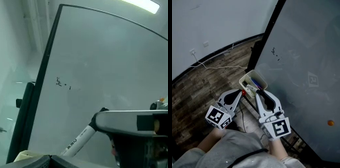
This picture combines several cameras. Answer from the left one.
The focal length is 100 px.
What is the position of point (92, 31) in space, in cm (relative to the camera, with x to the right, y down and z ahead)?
(4.5, -23.3, 47.3)

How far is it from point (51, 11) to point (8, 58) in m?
1.65

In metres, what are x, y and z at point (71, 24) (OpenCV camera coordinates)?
(-0.043, -0.273, 0.465)

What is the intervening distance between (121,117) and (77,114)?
0.14 meters

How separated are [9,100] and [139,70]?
2150 mm

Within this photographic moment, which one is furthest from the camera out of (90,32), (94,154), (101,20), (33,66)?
(33,66)

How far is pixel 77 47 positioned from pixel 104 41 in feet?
0.46

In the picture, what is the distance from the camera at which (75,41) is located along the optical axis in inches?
15.81

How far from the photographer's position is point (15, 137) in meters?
0.17

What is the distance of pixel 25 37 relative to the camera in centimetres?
240.1

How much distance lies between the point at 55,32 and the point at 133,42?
37.9 centimetres

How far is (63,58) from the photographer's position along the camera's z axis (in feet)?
1.12

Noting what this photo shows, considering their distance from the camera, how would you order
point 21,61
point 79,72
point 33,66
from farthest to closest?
1. point 33,66
2. point 21,61
3. point 79,72

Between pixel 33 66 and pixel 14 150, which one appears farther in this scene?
pixel 33 66

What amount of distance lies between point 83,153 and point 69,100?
13.7cm

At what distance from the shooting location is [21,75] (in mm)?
2321

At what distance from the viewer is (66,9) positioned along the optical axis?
1.810 feet

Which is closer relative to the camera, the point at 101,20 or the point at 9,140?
the point at 101,20

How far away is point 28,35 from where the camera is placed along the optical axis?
255.5cm

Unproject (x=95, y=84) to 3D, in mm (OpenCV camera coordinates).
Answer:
(33, 0, 325)

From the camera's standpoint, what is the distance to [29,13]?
220.4 centimetres

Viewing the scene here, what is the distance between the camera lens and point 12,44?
1843 mm

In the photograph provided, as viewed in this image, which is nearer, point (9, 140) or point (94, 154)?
point (94, 154)
